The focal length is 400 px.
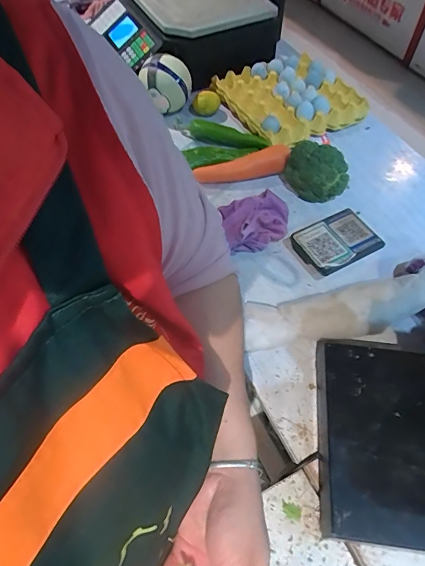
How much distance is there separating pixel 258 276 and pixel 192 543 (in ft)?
1.529

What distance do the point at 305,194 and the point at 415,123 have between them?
1636 mm

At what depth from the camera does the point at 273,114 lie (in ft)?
2.922

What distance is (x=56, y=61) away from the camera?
0.588ft

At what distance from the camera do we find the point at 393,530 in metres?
0.449

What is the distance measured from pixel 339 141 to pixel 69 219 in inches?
34.50

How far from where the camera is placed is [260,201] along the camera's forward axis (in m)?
0.775

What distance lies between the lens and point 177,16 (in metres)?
0.988

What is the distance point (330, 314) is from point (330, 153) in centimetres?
34.1

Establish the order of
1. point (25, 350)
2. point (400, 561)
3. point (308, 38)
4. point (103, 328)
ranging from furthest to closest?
point (308, 38) → point (400, 561) → point (103, 328) → point (25, 350)

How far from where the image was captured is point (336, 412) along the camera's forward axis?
1.714 feet

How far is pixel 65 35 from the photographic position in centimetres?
18.0

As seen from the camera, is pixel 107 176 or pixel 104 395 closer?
pixel 107 176

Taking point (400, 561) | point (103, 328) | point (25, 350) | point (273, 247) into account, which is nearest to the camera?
point (25, 350)

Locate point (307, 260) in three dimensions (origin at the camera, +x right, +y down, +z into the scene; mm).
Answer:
(174, -42, 733)

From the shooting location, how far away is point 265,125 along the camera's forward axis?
0.893 m

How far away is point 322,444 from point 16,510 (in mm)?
461

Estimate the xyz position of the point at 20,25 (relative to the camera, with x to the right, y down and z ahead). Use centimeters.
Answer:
(-8.4, -11.3, 17.5)

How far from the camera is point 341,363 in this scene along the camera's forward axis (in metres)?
0.556

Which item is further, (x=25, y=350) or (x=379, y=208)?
(x=379, y=208)

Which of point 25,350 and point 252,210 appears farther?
point 252,210

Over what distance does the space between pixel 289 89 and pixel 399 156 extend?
12.02 inches

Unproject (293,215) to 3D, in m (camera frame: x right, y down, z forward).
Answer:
(0.168, -0.140, 0.824)
